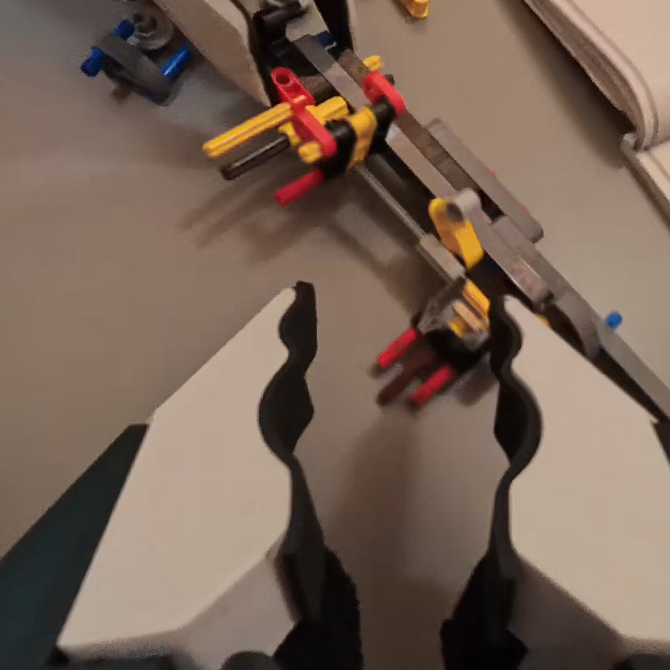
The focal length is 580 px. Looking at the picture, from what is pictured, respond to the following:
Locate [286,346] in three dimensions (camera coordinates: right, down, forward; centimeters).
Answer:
(-0.8, 0.3, 11.3)

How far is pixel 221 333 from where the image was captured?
191 mm

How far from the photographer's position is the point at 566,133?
21.7cm

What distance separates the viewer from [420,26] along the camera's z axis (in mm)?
234

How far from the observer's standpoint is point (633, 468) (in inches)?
3.07

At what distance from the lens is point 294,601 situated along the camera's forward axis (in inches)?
2.83

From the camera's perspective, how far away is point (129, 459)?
90 mm

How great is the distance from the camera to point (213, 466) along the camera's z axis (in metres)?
0.09

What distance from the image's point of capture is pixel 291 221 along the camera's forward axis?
205 millimetres

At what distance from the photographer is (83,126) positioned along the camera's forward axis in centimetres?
21.7
